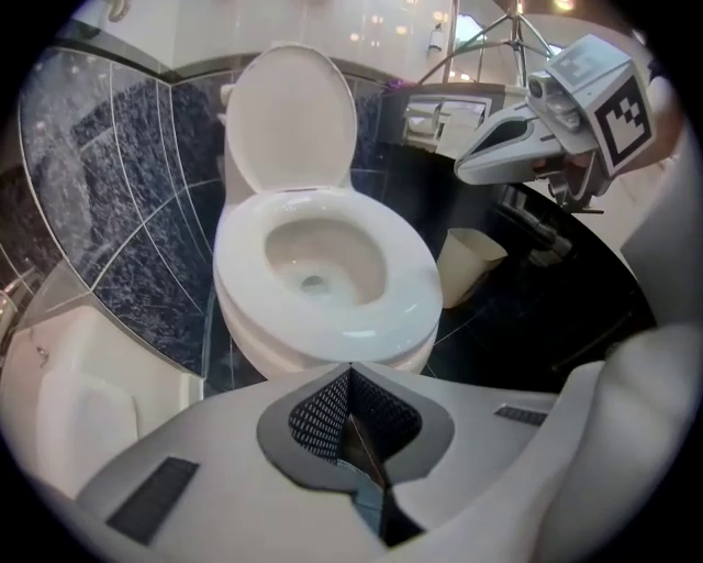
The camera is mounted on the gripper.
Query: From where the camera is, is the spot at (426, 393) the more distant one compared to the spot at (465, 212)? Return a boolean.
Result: False
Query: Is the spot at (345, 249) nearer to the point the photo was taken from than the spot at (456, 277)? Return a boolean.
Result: True
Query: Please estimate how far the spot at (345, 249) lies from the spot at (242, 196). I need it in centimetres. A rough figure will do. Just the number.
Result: 34
